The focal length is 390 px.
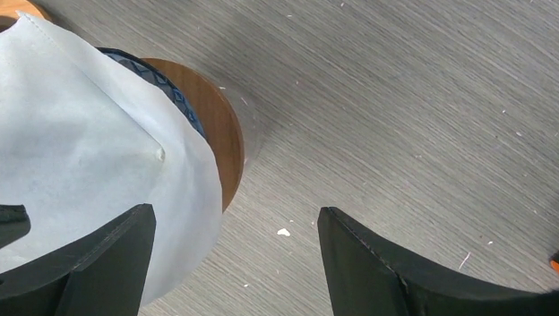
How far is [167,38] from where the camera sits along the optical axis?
1.091 feet

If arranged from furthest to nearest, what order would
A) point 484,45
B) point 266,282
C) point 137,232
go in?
point 266,282
point 484,45
point 137,232

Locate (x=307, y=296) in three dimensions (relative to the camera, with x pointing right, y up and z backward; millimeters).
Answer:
(25, -127, -354)

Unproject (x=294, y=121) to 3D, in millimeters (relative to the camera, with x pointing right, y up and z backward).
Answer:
(12, 31, -335)

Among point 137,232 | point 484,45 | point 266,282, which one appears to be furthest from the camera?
point 266,282

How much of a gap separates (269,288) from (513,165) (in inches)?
9.03

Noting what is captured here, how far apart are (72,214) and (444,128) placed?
0.286m

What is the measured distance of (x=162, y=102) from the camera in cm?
12.1

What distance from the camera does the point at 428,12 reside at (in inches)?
12.49

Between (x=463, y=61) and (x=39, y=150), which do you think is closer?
(x=39, y=150)

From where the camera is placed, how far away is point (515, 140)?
0.325 meters

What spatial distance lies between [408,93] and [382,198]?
8.9cm

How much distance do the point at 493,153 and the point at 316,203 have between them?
5.76 inches

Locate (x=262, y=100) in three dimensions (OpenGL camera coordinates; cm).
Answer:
(-1.5, 4.9, -33.4)

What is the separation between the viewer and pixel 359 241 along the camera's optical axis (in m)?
0.105

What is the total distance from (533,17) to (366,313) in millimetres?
310

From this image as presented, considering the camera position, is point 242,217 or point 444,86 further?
point 242,217

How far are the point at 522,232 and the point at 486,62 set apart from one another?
14.2 centimetres

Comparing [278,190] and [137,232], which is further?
[278,190]

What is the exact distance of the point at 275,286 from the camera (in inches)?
13.99

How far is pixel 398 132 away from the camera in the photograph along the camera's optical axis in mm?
330

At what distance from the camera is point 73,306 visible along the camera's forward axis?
75 millimetres

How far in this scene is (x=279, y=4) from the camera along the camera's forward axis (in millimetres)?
324
